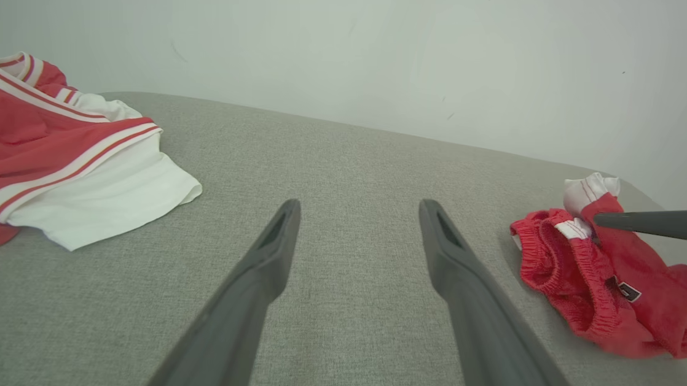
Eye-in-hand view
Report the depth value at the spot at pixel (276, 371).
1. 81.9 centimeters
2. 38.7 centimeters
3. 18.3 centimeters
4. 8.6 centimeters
3.

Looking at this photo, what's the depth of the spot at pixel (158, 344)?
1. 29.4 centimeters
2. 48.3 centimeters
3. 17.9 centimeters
3.

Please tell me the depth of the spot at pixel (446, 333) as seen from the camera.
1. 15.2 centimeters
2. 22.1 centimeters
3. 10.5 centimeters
2.

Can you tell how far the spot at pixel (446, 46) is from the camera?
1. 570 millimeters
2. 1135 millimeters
1.

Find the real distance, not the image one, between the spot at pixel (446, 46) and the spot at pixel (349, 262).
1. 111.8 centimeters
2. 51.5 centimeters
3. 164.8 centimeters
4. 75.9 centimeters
2.

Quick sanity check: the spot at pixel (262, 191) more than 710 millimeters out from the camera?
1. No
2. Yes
1.

